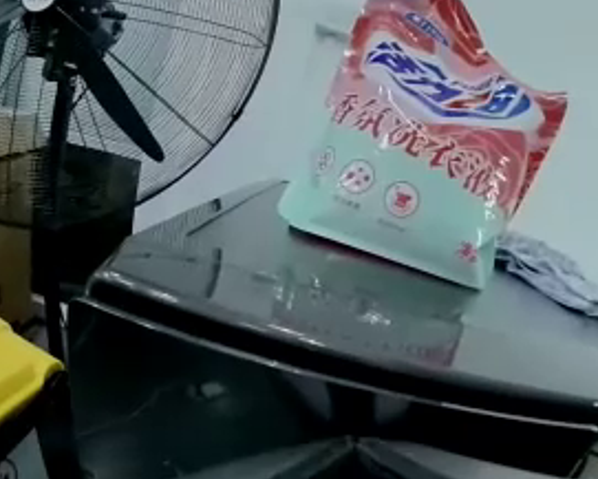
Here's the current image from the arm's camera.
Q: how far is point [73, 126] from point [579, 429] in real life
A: 35.3 inches.
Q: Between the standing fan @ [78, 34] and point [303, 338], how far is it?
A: 26.1 inches.
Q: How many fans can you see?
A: One
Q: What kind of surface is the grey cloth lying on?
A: A glossy, dark surface
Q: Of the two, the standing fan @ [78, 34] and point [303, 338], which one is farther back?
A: The standing fan @ [78, 34].
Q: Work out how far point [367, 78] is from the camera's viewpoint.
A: 9.2 inches.
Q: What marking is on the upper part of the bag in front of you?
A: It has a logo of blue characters on a white patch, set against a red background.
